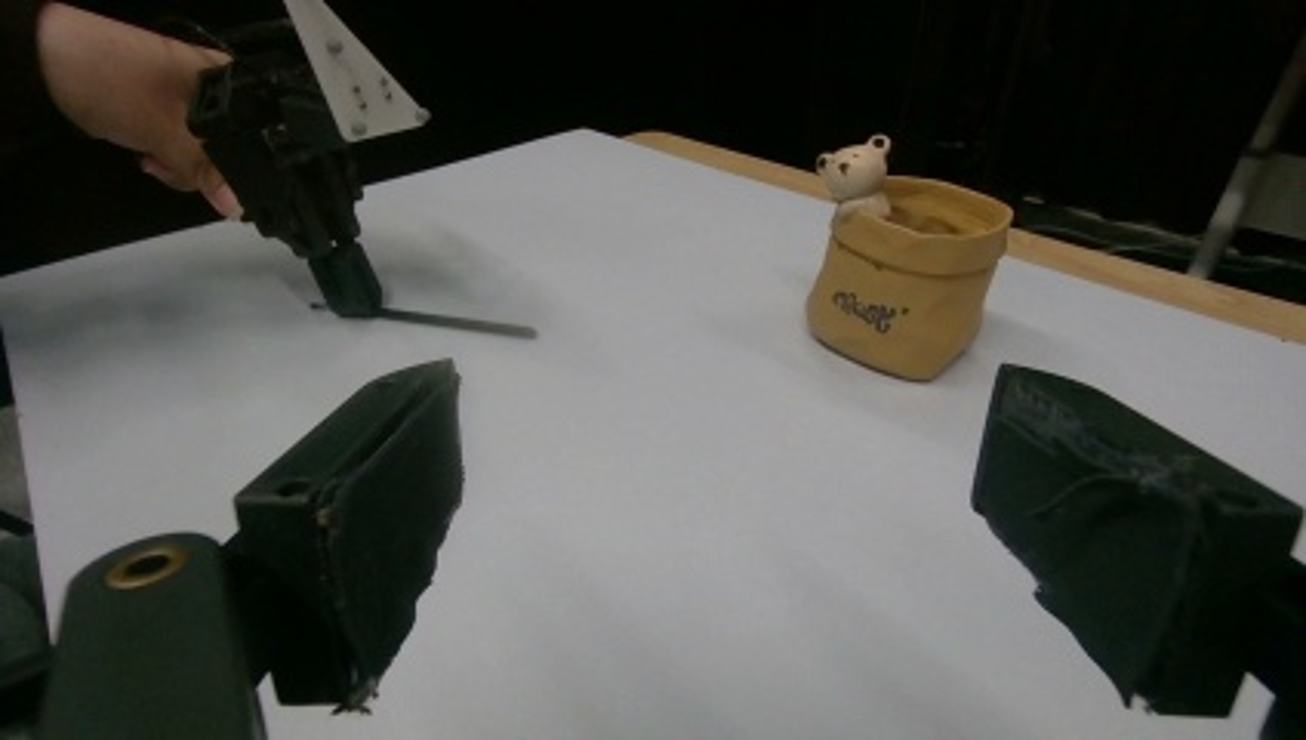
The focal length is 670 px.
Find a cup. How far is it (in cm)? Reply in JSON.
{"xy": [904, 275], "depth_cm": 29.9}
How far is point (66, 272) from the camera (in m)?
0.46
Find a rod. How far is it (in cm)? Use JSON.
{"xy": [463, 325], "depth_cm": 38.1}
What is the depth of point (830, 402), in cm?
31.4
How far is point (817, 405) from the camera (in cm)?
31.3
